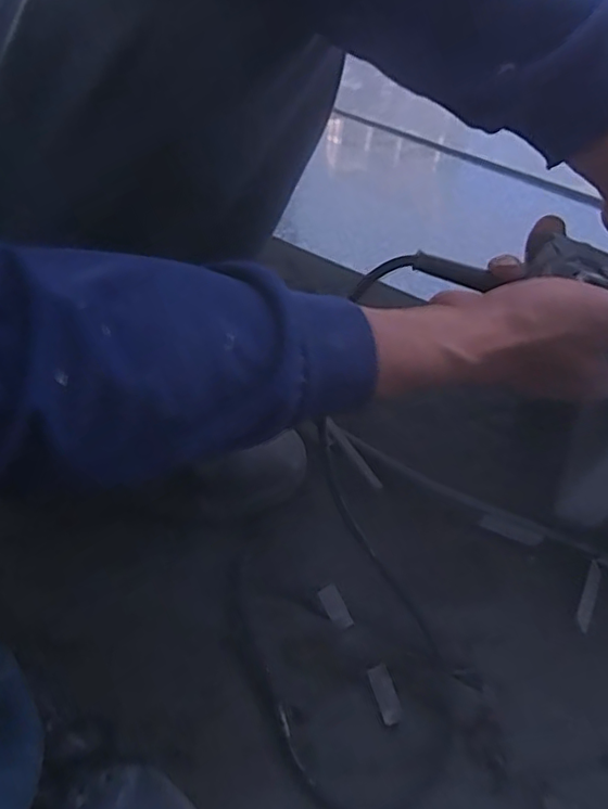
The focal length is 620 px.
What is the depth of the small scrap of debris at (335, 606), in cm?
55.8
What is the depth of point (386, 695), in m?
0.517
